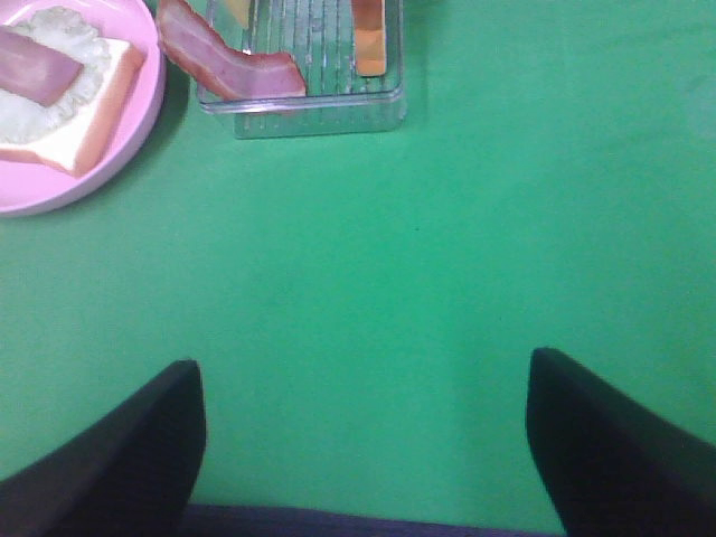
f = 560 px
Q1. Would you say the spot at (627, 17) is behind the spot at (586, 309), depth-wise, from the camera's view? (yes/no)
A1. Yes.

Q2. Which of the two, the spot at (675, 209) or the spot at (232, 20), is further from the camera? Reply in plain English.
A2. That would be the spot at (232, 20).

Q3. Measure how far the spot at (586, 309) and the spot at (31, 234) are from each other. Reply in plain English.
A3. Roughly 37.2 cm in a straight line.

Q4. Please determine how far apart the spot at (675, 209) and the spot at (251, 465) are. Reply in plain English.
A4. About 29.3 cm apart.

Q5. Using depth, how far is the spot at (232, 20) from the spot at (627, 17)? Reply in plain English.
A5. Around 27.7 cm.

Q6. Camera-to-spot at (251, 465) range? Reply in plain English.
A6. Maybe 32.7 cm.

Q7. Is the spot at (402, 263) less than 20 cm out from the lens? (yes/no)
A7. No.

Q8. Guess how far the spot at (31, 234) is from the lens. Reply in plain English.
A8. Approximately 39.8 cm.

